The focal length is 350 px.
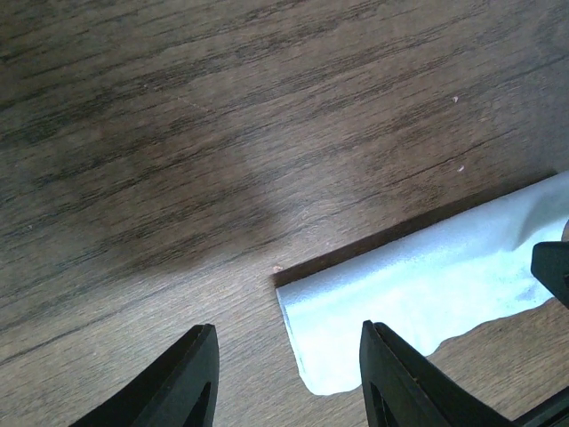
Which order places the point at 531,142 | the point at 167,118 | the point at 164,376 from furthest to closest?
the point at 531,142
the point at 167,118
the point at 164,376

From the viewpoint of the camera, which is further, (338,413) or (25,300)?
(338,413)

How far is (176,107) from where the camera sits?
0.10 metres

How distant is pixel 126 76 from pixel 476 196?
0.454 feet

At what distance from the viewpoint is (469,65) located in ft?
0.42

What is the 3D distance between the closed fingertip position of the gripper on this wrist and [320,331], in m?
0.05

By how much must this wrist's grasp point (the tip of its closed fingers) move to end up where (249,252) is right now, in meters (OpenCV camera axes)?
(-0.014, -0.022, 0.028)

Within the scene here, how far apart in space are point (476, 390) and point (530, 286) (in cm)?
6.5

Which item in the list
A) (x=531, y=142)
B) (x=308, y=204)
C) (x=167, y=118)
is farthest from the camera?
(x=531, y=142)

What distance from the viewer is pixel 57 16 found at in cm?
8.7

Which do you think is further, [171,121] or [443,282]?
[443,282]

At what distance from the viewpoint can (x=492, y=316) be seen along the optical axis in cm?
17.1

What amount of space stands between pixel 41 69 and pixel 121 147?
2.6cm

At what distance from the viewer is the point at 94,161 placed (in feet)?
0.33

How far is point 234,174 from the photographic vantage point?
11.3cm

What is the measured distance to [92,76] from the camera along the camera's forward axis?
0.306ft

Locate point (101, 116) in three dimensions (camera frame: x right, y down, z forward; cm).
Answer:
(-5.2, -2.8, 9.7)

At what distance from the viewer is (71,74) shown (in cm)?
9.2

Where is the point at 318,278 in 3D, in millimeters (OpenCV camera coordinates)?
(11, 23, 130)

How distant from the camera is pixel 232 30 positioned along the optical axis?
10.1cm

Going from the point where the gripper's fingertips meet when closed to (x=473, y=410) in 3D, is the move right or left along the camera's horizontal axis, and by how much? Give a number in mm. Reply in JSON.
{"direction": "right", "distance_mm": 27}

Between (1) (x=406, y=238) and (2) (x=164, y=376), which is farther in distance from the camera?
(1) (x=406, y=238)

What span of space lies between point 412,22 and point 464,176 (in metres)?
0.06

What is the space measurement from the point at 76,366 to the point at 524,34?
0.20m

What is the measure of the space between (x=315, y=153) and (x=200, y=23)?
0.171 ft

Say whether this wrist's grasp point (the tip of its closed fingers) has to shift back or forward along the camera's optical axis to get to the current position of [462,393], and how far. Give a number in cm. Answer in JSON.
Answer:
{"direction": "back", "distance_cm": 3.8}

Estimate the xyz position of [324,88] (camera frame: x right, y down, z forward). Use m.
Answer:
(0.012, -0.042, 0.114)
